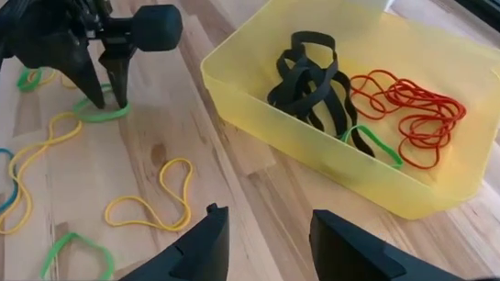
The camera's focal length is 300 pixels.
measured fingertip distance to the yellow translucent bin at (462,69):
35 centimetres.
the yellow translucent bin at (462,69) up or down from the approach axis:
Up.
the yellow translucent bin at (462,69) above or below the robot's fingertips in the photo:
Above.
